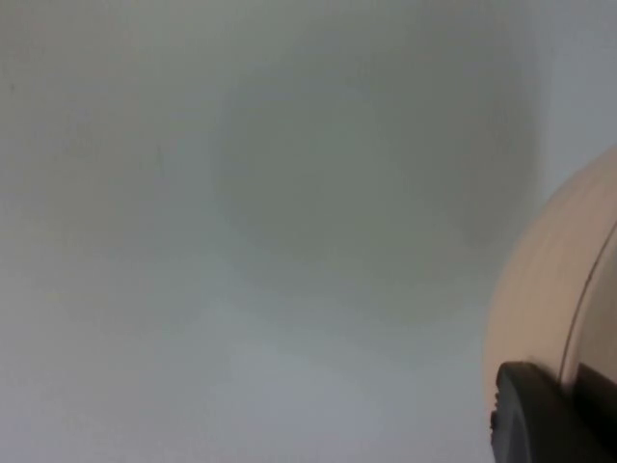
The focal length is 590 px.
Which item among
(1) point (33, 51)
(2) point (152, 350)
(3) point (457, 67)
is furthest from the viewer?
(3) point (457, 67)

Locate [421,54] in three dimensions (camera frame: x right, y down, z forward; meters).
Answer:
(0.047, -0.080, 0.254)

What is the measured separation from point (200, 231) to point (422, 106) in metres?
0.109

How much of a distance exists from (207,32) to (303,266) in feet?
0.327

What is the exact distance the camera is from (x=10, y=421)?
0.221 m

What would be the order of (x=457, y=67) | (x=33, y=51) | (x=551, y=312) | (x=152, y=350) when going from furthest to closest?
(x=457, y=67) > (x=152, y=350) > (x=33, y=51) > (x=551, y=312)

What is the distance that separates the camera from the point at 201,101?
0.225 metres

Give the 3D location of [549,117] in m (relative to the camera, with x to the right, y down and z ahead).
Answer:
(0.110, -0.058, 0.276)

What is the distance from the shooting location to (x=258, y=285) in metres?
0.244

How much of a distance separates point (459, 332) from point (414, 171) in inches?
3.08

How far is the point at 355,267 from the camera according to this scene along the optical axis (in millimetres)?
255

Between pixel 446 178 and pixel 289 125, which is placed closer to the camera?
pixel 289 125

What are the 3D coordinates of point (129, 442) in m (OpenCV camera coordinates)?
(-0.072, 0.079, 0.236)

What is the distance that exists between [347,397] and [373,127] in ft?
0.388

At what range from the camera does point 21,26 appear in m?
0.208

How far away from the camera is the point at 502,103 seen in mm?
268

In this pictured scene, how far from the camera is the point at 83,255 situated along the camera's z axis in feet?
0.729

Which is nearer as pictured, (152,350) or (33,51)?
(33,51)

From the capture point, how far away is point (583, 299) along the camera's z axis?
102mm

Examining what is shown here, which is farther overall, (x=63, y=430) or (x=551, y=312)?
(x=63, y=430)

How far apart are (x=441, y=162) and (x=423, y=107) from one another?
2.5 cm

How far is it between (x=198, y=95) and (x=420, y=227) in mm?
111

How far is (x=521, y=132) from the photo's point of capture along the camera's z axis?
0.895 feet
